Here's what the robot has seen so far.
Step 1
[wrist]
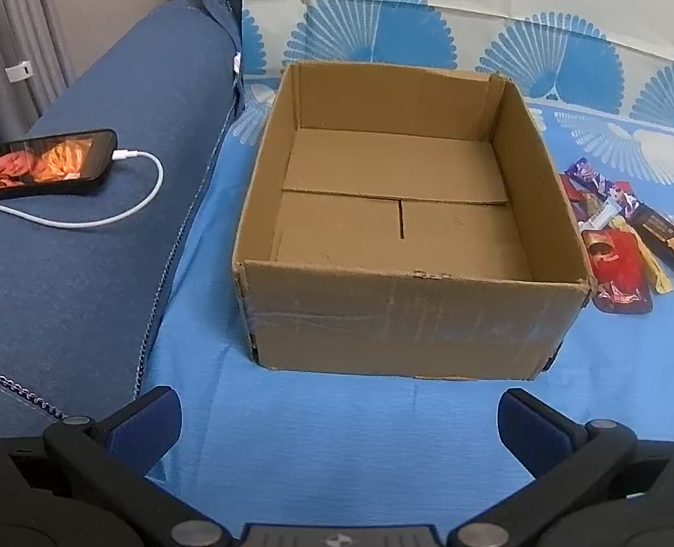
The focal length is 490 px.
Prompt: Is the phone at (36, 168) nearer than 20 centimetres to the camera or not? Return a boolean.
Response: false

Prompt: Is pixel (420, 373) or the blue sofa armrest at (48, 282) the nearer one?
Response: the blue sofa armrest at (48, 282)

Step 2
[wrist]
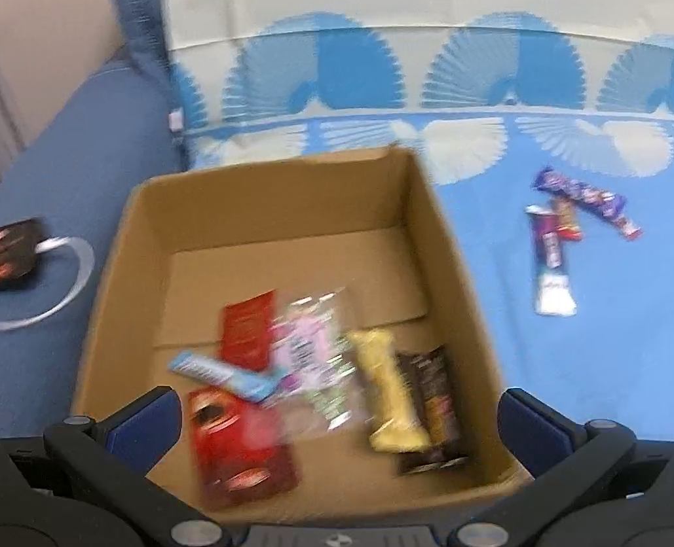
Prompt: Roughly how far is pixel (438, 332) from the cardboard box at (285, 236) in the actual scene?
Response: roughly 20.3 centimetres

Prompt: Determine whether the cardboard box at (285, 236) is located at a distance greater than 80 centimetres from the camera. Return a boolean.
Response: false

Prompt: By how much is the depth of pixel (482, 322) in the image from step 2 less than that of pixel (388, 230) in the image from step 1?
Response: 19.5 centimetres

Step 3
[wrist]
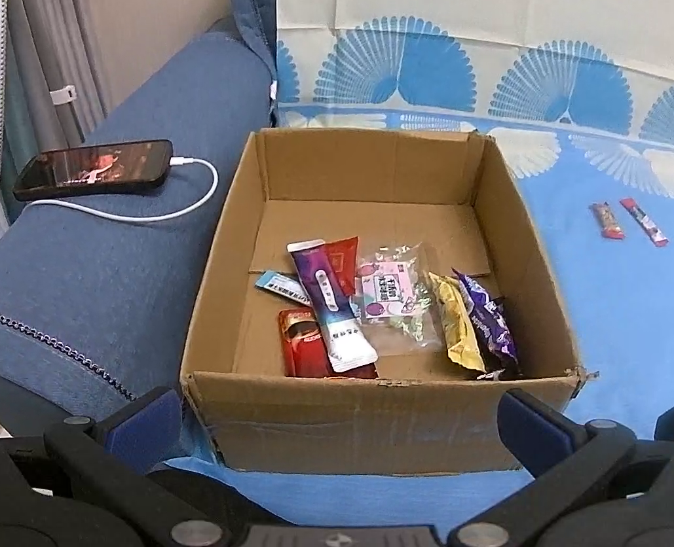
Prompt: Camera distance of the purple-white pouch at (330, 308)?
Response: roughly 45.1 centimetres

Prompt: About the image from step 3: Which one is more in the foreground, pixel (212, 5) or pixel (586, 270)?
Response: pixel (586, 270)

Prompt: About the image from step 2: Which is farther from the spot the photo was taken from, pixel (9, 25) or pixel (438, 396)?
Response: pixel (9, 25)

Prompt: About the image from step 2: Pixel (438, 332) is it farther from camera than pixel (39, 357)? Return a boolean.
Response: true

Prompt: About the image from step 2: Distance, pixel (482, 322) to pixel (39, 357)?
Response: roughly 32.5 centimetres

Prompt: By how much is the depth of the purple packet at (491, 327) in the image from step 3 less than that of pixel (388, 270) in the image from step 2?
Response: 8.0 centimetres

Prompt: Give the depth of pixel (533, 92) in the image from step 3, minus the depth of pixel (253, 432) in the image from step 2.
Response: 36.7 centimetres

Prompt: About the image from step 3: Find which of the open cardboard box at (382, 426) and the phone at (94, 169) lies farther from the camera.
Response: the phone

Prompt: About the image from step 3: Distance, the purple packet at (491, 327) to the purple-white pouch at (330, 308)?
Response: roughly 14.7 centimetres

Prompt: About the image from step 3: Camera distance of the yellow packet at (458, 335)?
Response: roughly 41.0 centimetres

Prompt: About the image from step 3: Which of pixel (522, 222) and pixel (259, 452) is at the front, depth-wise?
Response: pixel (259, 452)

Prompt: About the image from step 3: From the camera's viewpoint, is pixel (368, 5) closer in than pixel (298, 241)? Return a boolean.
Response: false

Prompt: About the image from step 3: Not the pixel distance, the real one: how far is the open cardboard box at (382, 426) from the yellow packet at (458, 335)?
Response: roughly 11.9 centimetres

